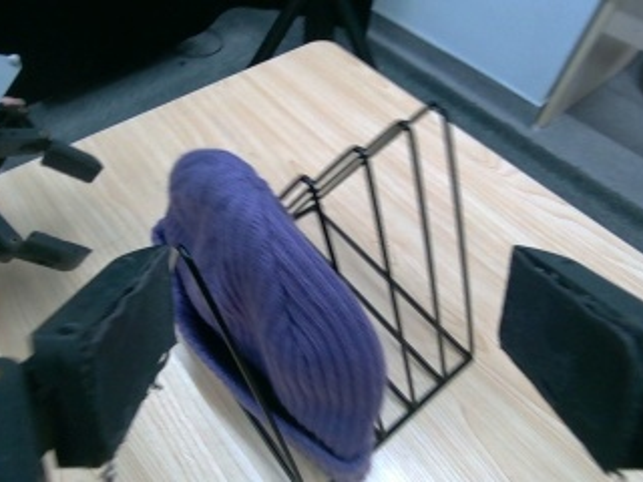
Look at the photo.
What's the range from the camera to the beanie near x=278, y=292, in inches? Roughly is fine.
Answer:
7 inches
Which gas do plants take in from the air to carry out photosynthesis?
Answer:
Carbon dioxide
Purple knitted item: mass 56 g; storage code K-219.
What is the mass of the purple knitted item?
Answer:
56 g
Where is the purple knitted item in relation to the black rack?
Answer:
The purple knitted item is resting in the black rack, between its wire dividers.
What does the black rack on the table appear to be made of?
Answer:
Metal wire
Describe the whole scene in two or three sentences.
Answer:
A ribbed purple knitted item sits in a black wire rack on a light wood-grain tabletop. Dark gripper parts show at the left and right edges of the view. Behind the table are a grey floor and a pale panel.
